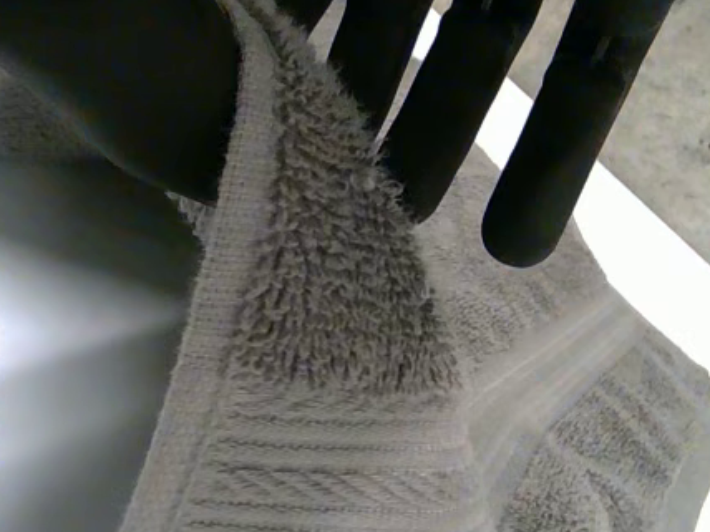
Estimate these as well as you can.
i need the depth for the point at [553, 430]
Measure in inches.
It's roughly 10.7 in from the lens.
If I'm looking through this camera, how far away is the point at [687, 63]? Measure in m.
Roughly 0.606 m.
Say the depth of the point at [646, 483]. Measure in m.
0.288 m, roughly.
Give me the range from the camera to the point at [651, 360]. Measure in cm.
Roughly 36.4 cm from the viewpoint.
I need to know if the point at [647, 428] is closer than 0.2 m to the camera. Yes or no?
no
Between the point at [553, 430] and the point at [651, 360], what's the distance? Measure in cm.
12.2 cm or so.
